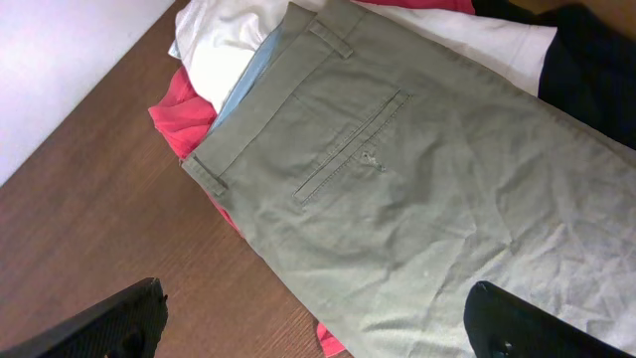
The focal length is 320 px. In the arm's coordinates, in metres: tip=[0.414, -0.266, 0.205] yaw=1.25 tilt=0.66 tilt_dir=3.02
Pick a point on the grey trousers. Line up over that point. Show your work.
Grey trousers: at (417, 189)
Spot straight below the gripper: (348, 265)
Error right in the picture ≈ 0.058 m
Error up in the picture ≈ 0.061 m
Picture right, in the arm's axes = (cos(yaw), sin(yaw)) = (cos(1.25), sin(1.25)) = (0.315, 0.949)
Picture up, in the arm's axes = (-sin(yaw), cos(yaw)) = (-0.949, 0.315)
Move = error right · picture right + error up · picture up = 0.058 · (0.315, 0.949) + 0.061 · (-0.949, 0.315) = (-0.040, 0.074) m
New position = tip + move = (0.414, -0.266) + (-0.040, 0.074) = (0.374, -0.192) m
Length of the move = √((-0.040)² + 0.074²) = 0.084 m
Lined up already (within 0.02 m)? 0.084 ≥ 0.02, so no
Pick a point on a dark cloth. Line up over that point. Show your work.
Dark cloth: at (596, 69)
Spot straight below the gripper: (348, 265)
Error right in the picture ≈ 0.214 m
Error up in the picture ≈ 0.164 m
Picture right, in the arm's axes = (cos(yaw), sin(yaw)) = (cos(1.25), sin(1.25)) = (0.315, 0.949)
Picture up, in the arm's axes = (-sin(yaw), cos(yaw)) = (-0.949, 0.315)
Move = error right · picture right + error up · picture up = 0.214 · (0.315, 0.949) + 0.164 · (-0.949, 0.315) = (-0.088, 0.255) m
New position = tip + move = (0.414, -0.266) + (-0.088, 0.255) = (0.326, -0.011) m
Length of the move = √((-0.088)² + 0.255²) = 0.270 m
Lined up already (within 0.02 m)? 0.270 ≥ 0.02, so no
